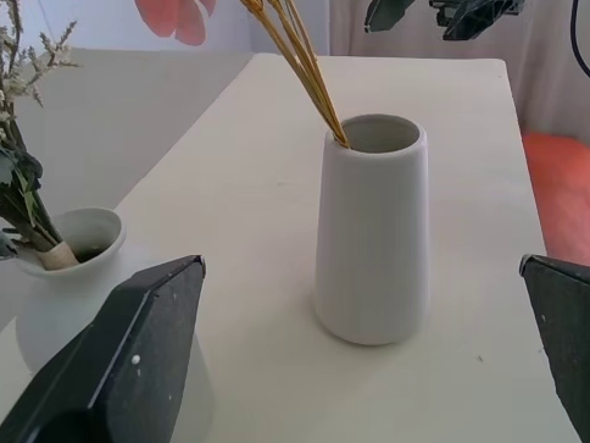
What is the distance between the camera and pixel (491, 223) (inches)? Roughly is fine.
Estimated at 16 in.
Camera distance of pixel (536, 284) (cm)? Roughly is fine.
It's 9 cm away.
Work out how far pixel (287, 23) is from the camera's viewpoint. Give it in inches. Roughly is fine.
Around 8 in.
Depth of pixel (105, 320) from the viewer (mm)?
Looks like 71 mm.
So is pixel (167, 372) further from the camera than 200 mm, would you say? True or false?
False
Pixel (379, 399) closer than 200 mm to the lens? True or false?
False
